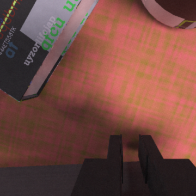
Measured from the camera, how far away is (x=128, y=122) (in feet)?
0.357

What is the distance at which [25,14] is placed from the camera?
0.086 metres

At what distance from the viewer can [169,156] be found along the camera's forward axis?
108 millimetres

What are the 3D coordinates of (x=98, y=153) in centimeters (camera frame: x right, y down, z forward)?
(0.2, 4.8, 11.8)

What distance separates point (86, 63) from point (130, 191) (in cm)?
9.5

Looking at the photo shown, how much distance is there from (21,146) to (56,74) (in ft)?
0.236

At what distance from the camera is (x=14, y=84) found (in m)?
0.095

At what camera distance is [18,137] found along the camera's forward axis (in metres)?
0.128

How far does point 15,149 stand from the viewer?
130mm

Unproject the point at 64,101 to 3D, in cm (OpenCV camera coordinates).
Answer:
(-2.6, 0.3, 11.5)

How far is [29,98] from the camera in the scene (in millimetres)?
107

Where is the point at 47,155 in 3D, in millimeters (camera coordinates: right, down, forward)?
(-44, 52, 127)

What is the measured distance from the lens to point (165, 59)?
95 millimetres

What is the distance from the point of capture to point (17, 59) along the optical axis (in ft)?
0.302
